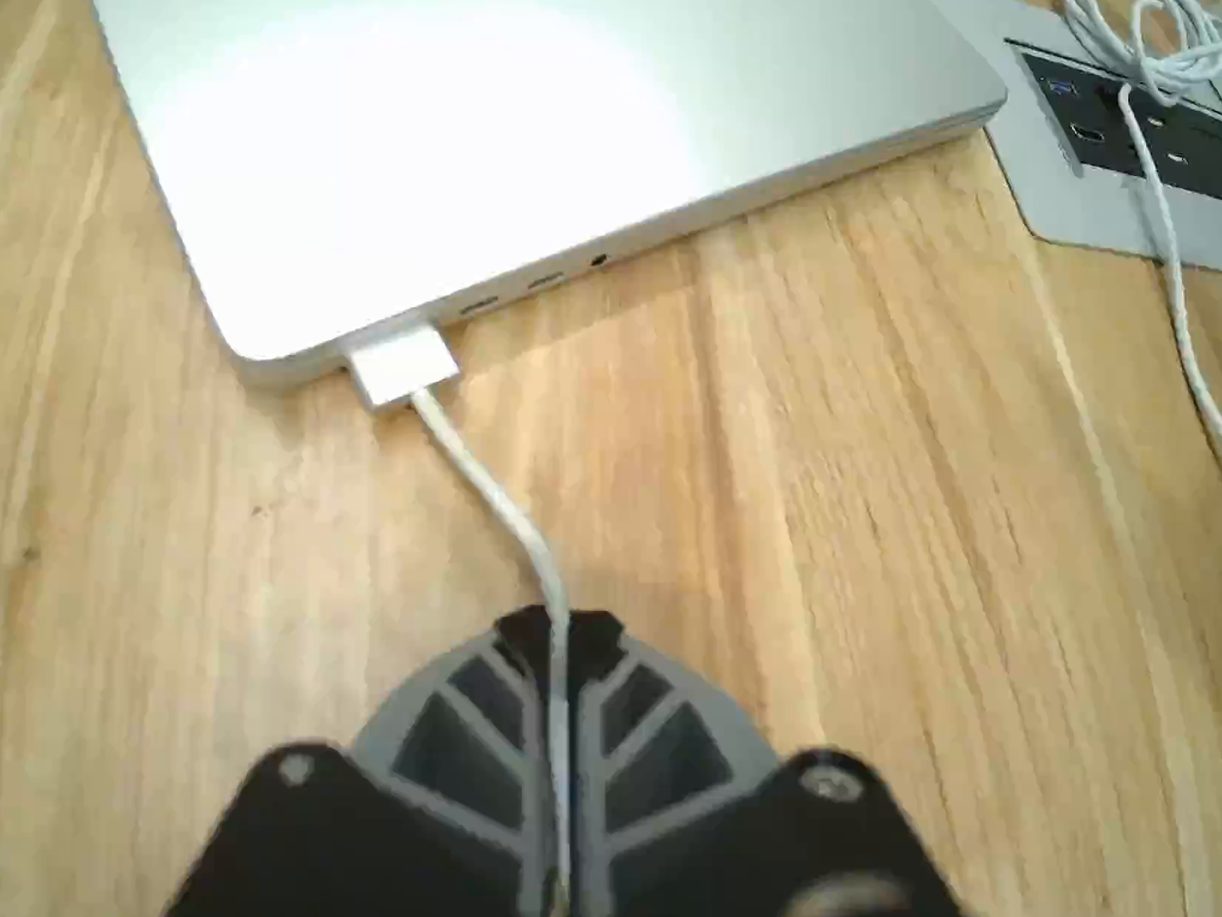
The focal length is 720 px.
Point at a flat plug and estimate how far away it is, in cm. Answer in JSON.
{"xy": [399, 368], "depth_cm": 13.2}
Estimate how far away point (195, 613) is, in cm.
11.9
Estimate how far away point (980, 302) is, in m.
0.184
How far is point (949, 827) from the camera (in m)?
0.131
